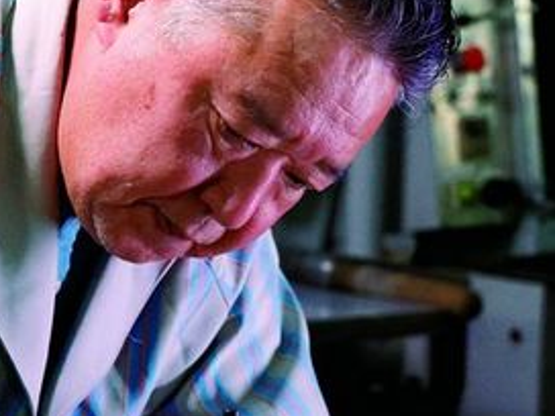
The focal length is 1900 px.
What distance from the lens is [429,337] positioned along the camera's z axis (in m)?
3.29

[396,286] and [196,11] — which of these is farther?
[396,286]

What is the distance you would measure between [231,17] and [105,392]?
1.59 feet

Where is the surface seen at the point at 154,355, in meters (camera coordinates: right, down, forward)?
(-0.12, 0.14, 1.82)

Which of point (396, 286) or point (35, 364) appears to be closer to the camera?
point (35, 364)

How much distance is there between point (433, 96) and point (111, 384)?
1863mm

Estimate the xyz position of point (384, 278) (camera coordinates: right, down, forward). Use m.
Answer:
(0.18, 0.12, 3.31)

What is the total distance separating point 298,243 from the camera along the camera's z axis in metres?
3.80

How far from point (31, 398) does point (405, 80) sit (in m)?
0.42

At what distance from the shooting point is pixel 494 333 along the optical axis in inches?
137

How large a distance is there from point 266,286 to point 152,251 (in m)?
0.38

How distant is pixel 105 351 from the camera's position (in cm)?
174

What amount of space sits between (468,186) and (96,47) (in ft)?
7.07

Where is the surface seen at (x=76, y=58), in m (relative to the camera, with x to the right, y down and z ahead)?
(-0.17, -0.12, 1.58)

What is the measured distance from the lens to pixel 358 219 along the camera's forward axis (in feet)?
12.2

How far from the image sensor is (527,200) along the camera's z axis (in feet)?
12.1

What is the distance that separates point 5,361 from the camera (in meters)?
1.64

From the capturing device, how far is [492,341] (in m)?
3.49

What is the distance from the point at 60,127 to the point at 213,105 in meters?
0.17

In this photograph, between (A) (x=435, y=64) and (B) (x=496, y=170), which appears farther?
(B) (x=496, y=170)

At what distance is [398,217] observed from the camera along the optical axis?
370 centimetres
